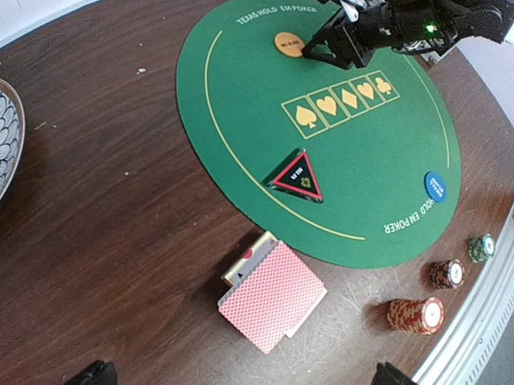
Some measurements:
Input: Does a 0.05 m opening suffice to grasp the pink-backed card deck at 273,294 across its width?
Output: No.
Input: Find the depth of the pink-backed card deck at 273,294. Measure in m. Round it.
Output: 0.28 m.
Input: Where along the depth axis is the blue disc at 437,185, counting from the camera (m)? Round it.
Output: 0.41 m.
